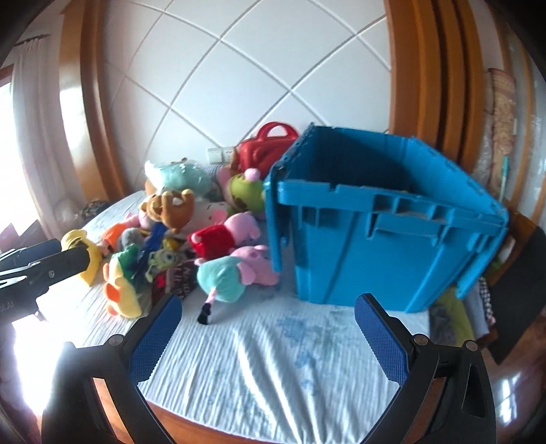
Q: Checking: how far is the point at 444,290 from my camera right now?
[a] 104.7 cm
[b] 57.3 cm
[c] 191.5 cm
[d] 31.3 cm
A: [d] 31.3 cm
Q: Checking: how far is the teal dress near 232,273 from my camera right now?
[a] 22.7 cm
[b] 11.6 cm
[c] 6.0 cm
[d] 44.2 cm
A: [d] 44.2 cm
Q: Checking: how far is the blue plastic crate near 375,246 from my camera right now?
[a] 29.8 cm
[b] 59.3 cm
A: [a] 29.8 cm
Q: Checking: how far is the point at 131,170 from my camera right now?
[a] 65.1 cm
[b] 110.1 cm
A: [b] 110.1 cm
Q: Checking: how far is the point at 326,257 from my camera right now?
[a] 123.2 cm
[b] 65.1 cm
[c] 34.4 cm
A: [c] 34.4 cm
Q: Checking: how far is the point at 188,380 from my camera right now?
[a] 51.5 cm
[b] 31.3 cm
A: [b] 31.3 cm
